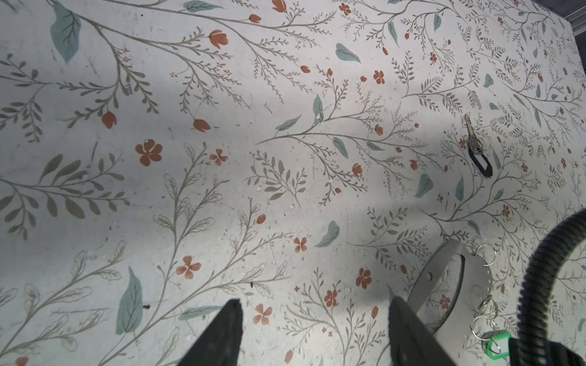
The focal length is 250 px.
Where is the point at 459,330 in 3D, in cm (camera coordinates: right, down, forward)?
(17.5, 14.4, 26.2)

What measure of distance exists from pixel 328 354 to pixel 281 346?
0.136 feet

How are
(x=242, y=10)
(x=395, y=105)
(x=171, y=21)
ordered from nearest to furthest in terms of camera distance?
(x=171, y=21) → (x=242, y=10) → (x=395, y=105)

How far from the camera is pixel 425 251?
26.3cm

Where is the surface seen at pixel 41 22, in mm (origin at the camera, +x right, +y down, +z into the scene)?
(-164, -99, 176)

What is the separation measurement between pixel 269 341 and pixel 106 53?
0.737ft

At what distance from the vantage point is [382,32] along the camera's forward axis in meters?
0.290

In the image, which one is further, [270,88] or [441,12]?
[441,12]

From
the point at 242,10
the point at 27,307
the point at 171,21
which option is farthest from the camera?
the point at 242,10

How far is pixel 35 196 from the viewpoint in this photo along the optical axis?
0.163 metres

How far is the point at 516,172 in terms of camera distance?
0.346 m

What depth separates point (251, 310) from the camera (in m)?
0.195

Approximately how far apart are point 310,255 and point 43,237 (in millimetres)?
170

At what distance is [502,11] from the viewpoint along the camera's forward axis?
1.342ft

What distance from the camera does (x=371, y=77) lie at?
0.273 m

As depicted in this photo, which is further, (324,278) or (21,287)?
(324,278)

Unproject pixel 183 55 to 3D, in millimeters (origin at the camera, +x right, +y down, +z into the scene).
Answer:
(-86, -95, 204)

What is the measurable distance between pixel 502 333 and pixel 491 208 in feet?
0.439

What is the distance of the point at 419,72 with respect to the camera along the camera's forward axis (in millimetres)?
303

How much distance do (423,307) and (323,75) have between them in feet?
0.781

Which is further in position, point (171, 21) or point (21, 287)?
point (171, 21)

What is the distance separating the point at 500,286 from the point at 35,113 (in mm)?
455

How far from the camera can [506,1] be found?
423 millimetres
